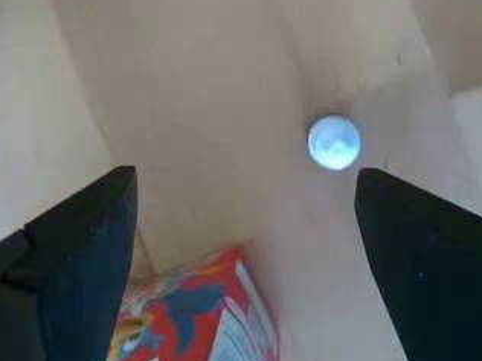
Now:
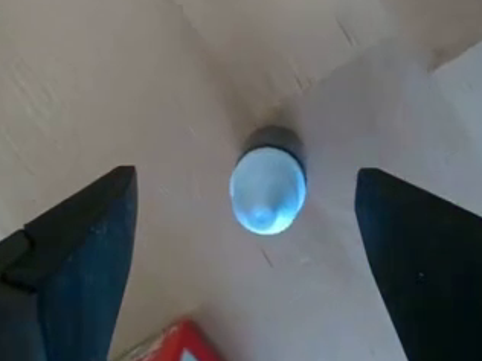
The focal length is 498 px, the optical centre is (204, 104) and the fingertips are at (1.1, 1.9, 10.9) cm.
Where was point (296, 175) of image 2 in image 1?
[356, 136]
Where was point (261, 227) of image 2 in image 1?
[329, 162]
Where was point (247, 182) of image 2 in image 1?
[322, 135]
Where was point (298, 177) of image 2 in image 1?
[357, 138]
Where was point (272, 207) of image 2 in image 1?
[340, 150]
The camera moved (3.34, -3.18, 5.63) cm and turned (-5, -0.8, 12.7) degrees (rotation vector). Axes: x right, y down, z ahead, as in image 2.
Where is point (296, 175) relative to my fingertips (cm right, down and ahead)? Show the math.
In image 1: (356, 136)
Lens distortion: small
Without the rotation = (356, 136) rotated by (5, 0.8, -12.7) degrees = (362, 58)
Parallax in y = 58 − 175 = -117 px
Pixels from centre = 58 − 104 = -46 px
Depth = (focal length × move down − pixels from centre × move ahead) ÷ parallax = (498 × (-3.18) − (-46) × 5.63) ÷ (-117) = (-1583.64 − (-258.98)) ÷ (-117) = -1324.66 ÷ (-117) = 11.3 cm
Right of the camera = (x − centre x) × depth ÷ focal length = (296 − 204) × 11.3 ÷ 498 = 2.1 cm
Down from the camera = (y − centre y) × depth ÷ focal length = (175 − 104) × 11.3 ÷ 498 = 1.6 cm
From the fingertips = (right, down, depth) − fingertips = (2.1, 1.6, 11.3) − (1.1, 1.9, 10.9) = (1.0, -0.3, 0.4) cm
Between the fingers? yes
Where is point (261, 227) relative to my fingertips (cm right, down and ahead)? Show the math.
In image 1: (329, 162)
Lens distortion: small
Without the rotation = (329, 162) rotated by (5, 0.8, -12.7) degrees = (341, 89)
Parallax in y = 89 − 227 = -138 px
Pixels from centre = 89 − 104 = -15 px
Depth = (focal length × move down − pixels from centre × move ahead) ÷ parallax = (498 × (-3.18) − (-15) × 5.63) ÷ (-138) = (-1583.64 − (-84.45)) ÷ (-138) = -1499.19 ÷ (-138) = 10.9 cm
Right of the camera = (x − centre x) × depth ÷ focal length = (261 − 204) × 10.9 ÷ 498 = 1.2 cm
Down from the camera = (y − centre y) × depth ÷ focal length = (227 − 104) × 10.9 ÷ 498 = 2.7 cm
From the fingertips = (right, down, depth) − fingertips = (1.2, 2.7, 10.9) − (1.1, 1.9, 10.9) = (0.1, 0.8, 0.0) cm
Between the fingers? yes
